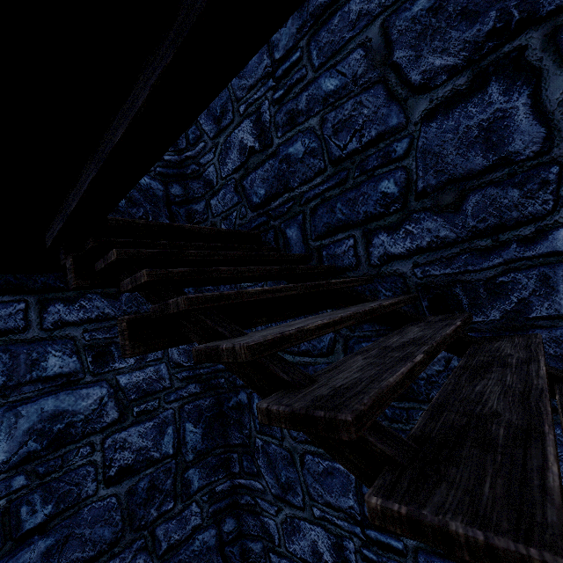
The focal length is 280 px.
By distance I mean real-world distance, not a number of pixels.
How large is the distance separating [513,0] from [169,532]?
6.14 m

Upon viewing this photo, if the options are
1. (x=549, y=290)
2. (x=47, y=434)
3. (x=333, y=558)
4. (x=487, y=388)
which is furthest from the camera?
(x=333, y=558)

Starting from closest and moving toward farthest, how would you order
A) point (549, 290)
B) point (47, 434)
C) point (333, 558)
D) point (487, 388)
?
point (487, 388) → point (549, 290) → point (47, 434) → point (333, 558)

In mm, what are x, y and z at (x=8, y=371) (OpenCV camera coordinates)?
(-2723, 899, 2807)

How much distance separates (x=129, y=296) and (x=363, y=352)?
11.3 feet

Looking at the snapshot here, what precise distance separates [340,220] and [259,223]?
119cm

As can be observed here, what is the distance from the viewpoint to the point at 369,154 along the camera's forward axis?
2.65m

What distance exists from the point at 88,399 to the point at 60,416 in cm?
28

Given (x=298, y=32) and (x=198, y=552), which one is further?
(x=198, y=552)

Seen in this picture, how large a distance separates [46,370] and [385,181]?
13.0ft

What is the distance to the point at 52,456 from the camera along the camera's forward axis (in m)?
2.92

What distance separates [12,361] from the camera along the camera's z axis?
2844mm

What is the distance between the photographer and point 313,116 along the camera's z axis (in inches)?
119

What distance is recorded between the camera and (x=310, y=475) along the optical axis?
11.0ft

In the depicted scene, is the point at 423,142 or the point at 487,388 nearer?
the point at 487,388

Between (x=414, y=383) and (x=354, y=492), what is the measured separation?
144 cm

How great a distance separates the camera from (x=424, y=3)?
227cm

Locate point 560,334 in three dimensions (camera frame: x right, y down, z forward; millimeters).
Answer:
(1847, 352, 1861)

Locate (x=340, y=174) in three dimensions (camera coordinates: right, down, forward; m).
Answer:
(0.60, -1.08, 2.85)

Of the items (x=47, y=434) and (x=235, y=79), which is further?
(x=235, y=79)

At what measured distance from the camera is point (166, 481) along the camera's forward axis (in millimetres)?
3658

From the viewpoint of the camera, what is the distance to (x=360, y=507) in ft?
9.60

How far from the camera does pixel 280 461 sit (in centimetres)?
367
